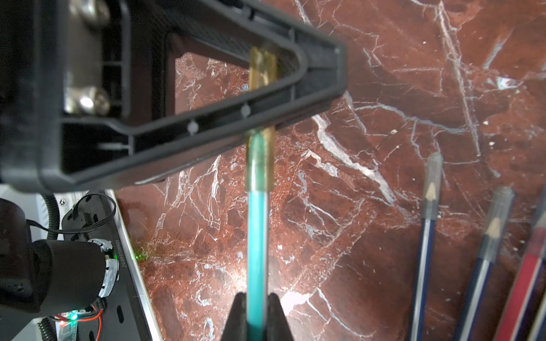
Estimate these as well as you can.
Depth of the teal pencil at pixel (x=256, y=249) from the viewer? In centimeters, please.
approximately 8.3 cm

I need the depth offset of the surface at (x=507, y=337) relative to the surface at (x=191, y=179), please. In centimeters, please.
approximately -10.7 cm

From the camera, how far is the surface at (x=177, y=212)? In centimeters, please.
approximately 23.5 cm

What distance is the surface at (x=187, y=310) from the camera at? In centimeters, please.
approximately 20.0 cm

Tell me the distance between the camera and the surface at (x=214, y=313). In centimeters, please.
approximately 19.2 cm

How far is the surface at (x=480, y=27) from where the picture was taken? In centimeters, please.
approximately 20.1 cm

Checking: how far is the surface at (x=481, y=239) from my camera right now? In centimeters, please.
approximately 15.5 cm

